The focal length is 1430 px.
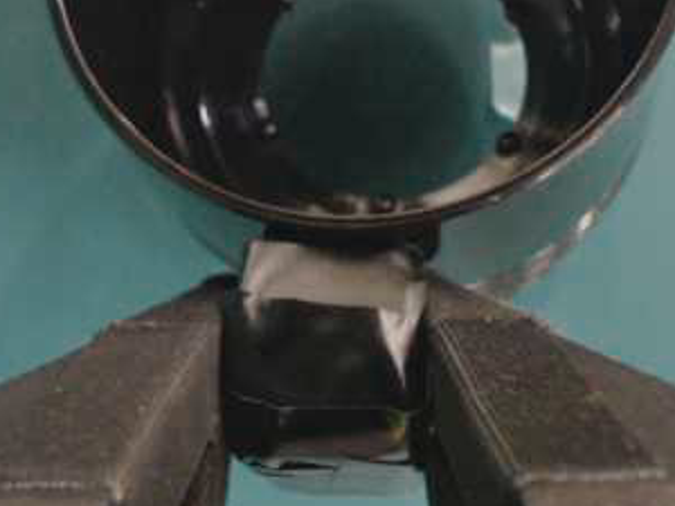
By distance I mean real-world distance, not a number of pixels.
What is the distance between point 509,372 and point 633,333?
0.093 meters

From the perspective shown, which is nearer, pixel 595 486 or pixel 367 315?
pixel 595 486

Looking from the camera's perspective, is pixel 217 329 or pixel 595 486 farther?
pixel 217 329

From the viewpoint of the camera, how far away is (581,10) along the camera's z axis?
179 millimetres

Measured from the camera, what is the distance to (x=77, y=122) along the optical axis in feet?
0.720

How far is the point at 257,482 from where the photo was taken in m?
0.208

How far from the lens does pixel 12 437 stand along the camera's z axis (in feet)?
0.328

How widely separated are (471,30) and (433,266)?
0.052m

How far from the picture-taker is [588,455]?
9.9 centimetres

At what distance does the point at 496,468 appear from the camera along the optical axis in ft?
0.322

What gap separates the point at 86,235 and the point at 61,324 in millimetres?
14

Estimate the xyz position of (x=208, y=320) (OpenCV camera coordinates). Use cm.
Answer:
(-1.2, 0.6, 13.0)

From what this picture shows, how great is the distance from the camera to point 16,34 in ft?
0.730

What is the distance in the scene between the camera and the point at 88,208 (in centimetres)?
21.7

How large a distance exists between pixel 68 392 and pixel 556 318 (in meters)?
0.114

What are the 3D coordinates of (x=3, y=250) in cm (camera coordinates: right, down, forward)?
(-5.0, 0.0, 21.6)

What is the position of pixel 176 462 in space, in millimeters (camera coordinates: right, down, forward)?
(-12, 15, 106)

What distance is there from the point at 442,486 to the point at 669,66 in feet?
0.351

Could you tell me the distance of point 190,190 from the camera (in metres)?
0.138

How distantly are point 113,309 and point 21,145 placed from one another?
30mm
